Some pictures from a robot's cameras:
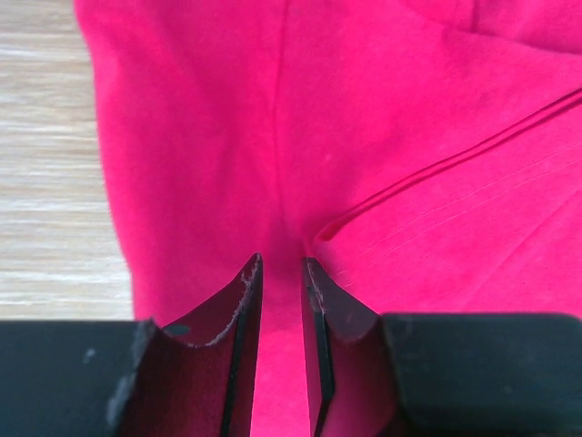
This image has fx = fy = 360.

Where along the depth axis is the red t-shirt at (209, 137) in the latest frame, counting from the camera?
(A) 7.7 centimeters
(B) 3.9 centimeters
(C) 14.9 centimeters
C
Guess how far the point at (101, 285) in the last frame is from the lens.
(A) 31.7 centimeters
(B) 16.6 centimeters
B
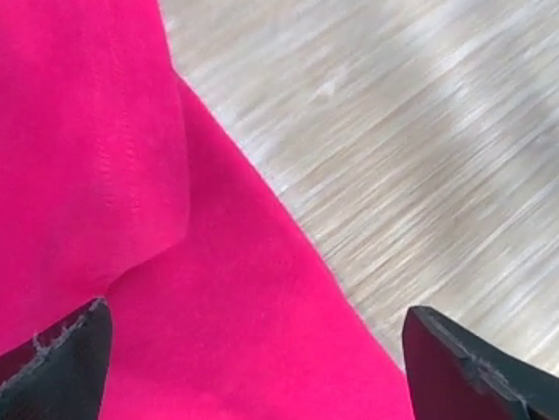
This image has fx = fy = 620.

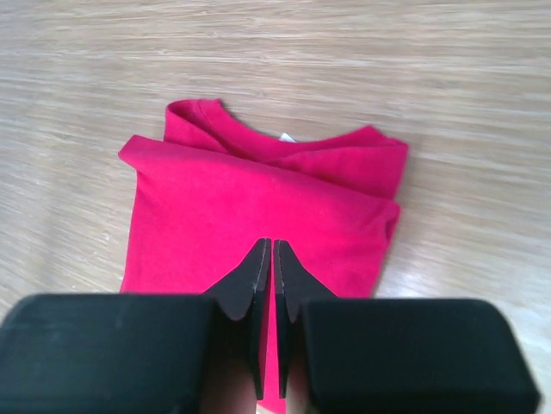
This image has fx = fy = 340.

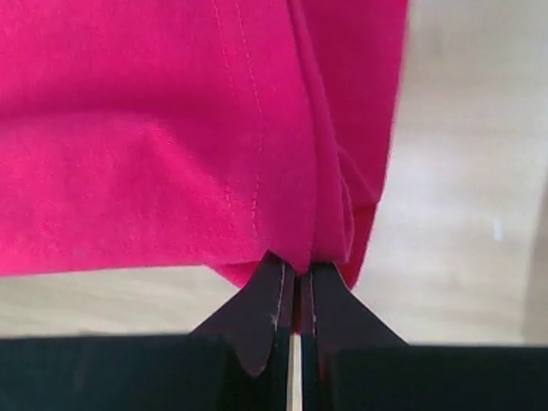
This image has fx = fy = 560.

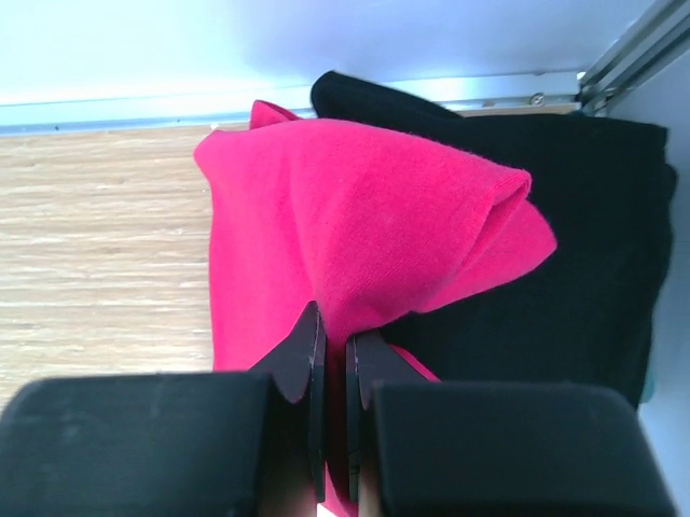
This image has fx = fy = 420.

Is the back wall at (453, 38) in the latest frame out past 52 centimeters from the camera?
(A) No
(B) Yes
A
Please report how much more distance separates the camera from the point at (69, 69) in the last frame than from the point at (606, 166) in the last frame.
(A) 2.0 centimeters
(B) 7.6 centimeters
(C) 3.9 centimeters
B
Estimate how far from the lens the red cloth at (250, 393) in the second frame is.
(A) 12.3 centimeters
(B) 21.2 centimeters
B
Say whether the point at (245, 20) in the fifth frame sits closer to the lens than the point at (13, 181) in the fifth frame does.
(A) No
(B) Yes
B
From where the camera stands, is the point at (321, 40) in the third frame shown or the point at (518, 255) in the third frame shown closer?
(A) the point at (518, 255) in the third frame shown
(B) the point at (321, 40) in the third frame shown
A
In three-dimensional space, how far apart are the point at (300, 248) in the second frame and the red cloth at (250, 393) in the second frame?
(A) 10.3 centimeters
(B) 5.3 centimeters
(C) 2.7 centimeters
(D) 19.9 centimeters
B
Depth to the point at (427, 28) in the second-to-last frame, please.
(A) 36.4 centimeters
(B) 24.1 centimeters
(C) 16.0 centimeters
B
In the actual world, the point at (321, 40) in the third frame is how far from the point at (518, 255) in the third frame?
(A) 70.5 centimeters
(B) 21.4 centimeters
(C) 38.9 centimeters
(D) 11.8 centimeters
B
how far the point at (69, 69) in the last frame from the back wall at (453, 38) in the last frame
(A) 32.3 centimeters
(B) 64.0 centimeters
A
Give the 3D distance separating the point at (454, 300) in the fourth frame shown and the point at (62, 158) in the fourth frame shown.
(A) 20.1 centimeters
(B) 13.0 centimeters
A
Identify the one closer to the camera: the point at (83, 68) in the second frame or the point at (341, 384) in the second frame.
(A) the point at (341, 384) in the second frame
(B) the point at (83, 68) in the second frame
B
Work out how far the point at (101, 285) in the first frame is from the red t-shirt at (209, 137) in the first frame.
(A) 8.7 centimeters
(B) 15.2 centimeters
A
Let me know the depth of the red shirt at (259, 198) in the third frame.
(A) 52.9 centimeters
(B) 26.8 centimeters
B
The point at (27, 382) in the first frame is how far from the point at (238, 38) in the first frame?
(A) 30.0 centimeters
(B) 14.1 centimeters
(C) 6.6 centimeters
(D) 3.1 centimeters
B
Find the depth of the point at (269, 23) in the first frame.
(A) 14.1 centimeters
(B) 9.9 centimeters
A
